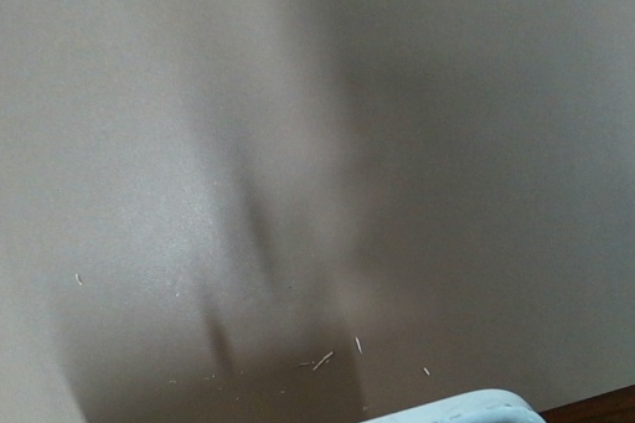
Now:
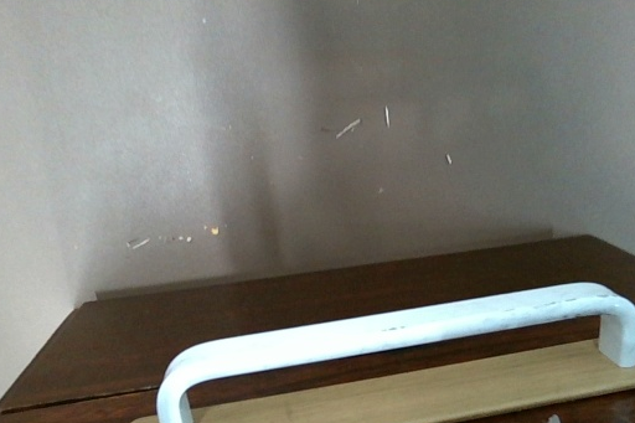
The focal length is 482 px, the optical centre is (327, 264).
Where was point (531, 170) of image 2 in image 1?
[513, 367]
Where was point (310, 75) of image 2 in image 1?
[279, 322]
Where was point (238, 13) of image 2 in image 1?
[206, 283]
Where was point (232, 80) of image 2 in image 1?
[209, 338]
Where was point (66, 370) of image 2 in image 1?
out of view
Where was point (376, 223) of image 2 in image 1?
out of view
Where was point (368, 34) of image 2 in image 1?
[328, 279]
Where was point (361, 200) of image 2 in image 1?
[347, 420]
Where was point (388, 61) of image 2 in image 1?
[351, 298]
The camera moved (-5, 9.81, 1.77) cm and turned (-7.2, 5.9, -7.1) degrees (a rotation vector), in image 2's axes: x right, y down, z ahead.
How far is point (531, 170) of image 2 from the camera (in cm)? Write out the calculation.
In image 1: (513, 367)
Lens distortion: small
Corrected for the turn = (513, 367) rotated by (7.2, -5.9, 7.1) degrees = (445, 321)
Parallax in y = 321 - 170 = 151 px
Pixels from centre = 321 - 264 = 57 px
Depth = (focal length * move down - pixels from centre * move ahead) / parallax = (482 * 9.81 - 57 * 1.77) / 151 = (4728.42 - 100.89) / 151 = 4627.53 / 151 = 30.6 cm
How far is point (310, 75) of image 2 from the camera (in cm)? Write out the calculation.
In image 1: (279, 322)
Lens distortion: small
Corrected for the turn = (279, 322) rotated by (7.2, -5.9, 7.1) degrees = (226, 252)
Parallax in y = 252 - 75 = 177 px
Pixels from centre = 252 - 264 = -12 px
Depth = (focal length * move down - pixels from centre * move ahead) / parallax = (482 * 9.81 - (-12) * 1.77) / 177 = (4728.42 - (-21.24)) / 177 = 4749.66 / 177 = 26.8 cm
